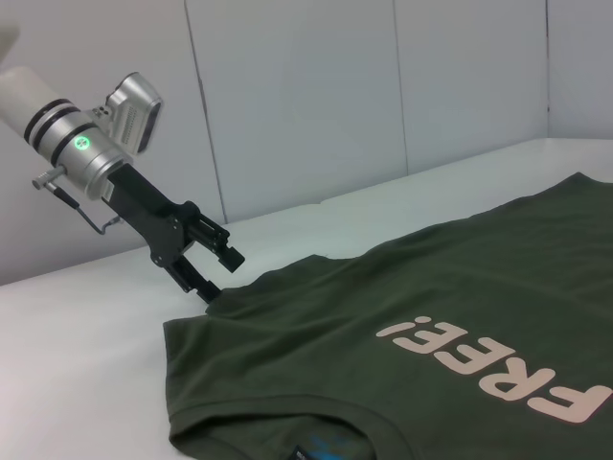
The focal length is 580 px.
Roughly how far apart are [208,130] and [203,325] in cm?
49.6

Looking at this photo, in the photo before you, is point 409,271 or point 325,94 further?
point 325,94

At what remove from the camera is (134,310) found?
624 millimetres

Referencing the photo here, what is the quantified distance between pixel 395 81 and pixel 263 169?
307 mm

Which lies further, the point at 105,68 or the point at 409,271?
the point at 105,68

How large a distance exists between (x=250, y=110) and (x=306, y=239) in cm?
27.4

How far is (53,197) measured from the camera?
82.7 cm

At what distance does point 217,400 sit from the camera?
15.82 inches

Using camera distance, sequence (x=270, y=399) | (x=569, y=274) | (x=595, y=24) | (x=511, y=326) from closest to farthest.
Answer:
(x=270, y=399), (x=511, y=326), (x=569, y=274), (x=595, y=24)

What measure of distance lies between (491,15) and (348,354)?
3.083 ft

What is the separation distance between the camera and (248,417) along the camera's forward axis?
1.254ft

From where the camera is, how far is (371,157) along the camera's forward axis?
108.2 cm

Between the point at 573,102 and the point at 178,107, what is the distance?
0.821m

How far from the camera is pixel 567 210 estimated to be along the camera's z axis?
738mm

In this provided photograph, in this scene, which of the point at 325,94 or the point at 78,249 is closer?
the point at 78,249

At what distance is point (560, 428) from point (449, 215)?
500 millimetres

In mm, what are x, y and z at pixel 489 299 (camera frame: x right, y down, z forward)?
(156, 59, 510)

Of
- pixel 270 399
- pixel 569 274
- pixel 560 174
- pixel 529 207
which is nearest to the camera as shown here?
pixel 270 399

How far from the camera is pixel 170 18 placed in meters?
0.864

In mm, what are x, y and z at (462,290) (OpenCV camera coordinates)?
(138, 54, 534)

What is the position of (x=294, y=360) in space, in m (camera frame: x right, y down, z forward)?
(-0.014, 0.099, 0.447)

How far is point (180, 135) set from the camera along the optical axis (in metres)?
0.902

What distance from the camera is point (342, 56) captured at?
1013mm
